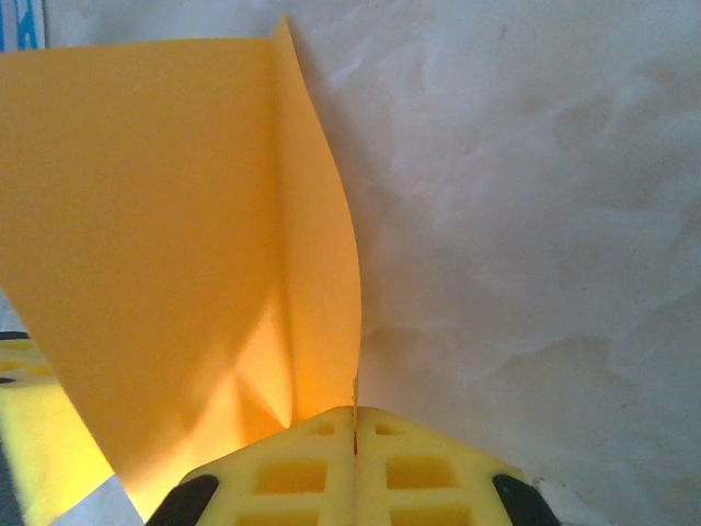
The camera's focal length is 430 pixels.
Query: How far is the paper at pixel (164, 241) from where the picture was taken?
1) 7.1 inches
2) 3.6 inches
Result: 2) 3.6 inches
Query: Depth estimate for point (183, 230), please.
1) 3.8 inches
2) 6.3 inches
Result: 1) 3.8 inches
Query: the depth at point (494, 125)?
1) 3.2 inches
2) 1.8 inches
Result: 1) 3.2 inches
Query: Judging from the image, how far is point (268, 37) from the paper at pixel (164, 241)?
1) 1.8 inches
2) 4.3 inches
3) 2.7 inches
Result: 3) 2.7 inches
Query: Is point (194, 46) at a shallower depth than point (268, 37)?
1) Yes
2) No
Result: 1) Yes
